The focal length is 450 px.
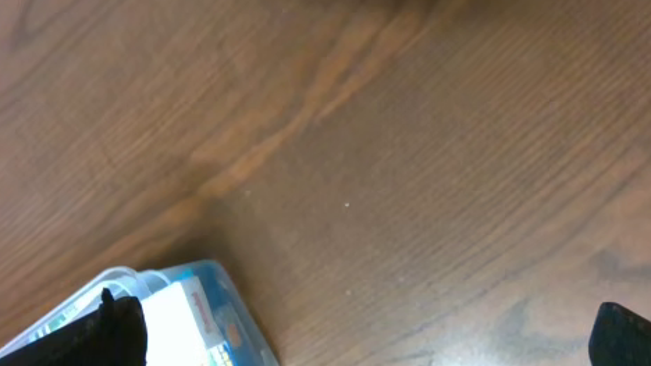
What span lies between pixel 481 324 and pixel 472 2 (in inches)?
8.41

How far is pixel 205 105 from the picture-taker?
14.33 inches

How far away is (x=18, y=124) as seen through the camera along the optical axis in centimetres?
43.7

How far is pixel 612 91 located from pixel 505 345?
0.574 ft

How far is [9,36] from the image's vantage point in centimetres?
43.9

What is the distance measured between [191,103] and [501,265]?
0.863ft

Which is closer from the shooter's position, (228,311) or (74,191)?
(228,311)

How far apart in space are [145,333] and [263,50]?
0.28m

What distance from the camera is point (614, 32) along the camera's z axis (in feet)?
0.84

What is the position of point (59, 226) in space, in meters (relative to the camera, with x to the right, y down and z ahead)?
(-0.235, 0.038, 0.423)

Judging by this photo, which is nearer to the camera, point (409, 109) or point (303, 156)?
point (409, 109)

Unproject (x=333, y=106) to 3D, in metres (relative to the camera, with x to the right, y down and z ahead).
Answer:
(0.006, -0.055, 0.325)

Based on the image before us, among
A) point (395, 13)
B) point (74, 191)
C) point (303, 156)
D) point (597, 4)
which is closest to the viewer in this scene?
point (597, 4)

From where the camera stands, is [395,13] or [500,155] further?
[395,13]

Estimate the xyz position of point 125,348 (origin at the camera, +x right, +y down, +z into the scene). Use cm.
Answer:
(-3.9, 3.3, 9.3)

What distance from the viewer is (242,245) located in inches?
14.01

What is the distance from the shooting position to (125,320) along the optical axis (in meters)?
0.09

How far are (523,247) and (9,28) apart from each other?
48.3 cm

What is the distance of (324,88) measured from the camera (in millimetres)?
327

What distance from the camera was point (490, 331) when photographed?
0.29 m

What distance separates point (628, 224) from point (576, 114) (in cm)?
7.4

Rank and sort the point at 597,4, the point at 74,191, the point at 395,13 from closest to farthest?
the point at 597,4 < the point at 395,13 < the point at 74,191

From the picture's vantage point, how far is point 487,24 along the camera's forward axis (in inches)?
11.18
